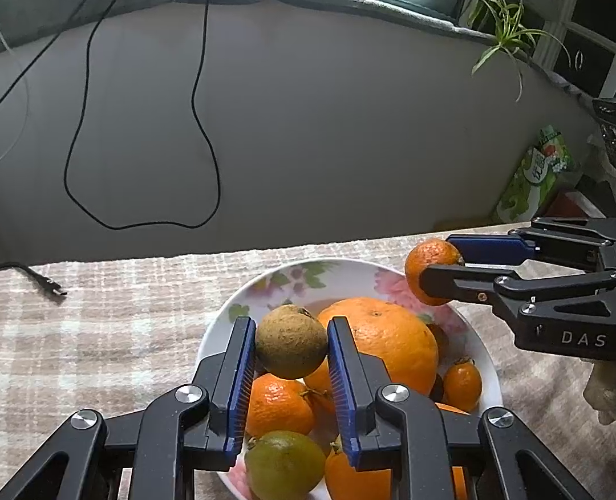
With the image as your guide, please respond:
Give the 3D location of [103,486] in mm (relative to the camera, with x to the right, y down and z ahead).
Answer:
(-44, 53, 54)

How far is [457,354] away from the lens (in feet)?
0.690

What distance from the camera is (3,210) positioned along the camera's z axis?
0.386 meters

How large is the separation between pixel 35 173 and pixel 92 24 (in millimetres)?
226

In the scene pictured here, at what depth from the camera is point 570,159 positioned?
684 millimetres

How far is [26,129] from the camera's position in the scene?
330 mm

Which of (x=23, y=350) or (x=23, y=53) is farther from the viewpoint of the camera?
(x=23, y=53)

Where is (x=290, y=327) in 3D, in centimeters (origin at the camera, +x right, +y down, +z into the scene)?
(-0.6, 2.5, 11.1)

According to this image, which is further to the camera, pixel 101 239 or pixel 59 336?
pixel 101 239

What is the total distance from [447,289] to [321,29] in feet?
1.295

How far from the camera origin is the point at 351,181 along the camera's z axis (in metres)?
0.629

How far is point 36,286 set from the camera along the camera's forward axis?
0.196 m

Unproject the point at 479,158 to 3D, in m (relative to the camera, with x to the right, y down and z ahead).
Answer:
(0.396, -0.205, 0.720)

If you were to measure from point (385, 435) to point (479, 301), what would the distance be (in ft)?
0.369

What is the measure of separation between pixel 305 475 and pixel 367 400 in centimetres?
6.7

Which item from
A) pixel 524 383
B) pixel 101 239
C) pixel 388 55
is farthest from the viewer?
pixel 101 239

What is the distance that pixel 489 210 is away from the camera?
89.3 centimetres

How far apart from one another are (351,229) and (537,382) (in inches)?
20.85

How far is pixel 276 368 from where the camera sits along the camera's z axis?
0.361 ft

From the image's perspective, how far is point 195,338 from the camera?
0.685 ft

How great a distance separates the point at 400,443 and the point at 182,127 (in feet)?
1.521

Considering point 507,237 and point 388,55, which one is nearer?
point 507,237

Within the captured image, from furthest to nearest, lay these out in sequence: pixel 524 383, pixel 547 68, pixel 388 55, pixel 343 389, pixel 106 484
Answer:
pixel 547 68 > pixel 388 55 > pixel 524 383 > pixel 343 389 > pixel 106 484
